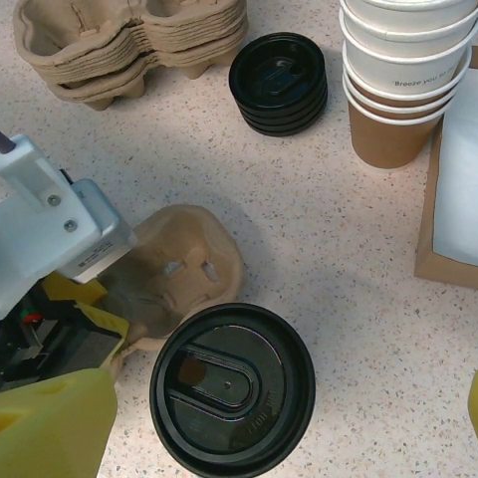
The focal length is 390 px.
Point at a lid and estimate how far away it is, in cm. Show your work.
Pixel: (278, 70)
Edge pixels: (230, 86), (323, 58)
Span in pixels = √((323 - 230)² + (86 - 58)²) = 97 px
Physical span ≈ 8.8 cm
Distance = focal length · physical span / span in pixels = 390 · 8.8 / 97 = 35.4 cm
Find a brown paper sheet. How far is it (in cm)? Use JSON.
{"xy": [433, 266], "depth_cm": 29.6}
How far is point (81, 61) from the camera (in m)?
0.348
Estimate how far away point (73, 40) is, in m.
0.396
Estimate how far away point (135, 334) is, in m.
0.285
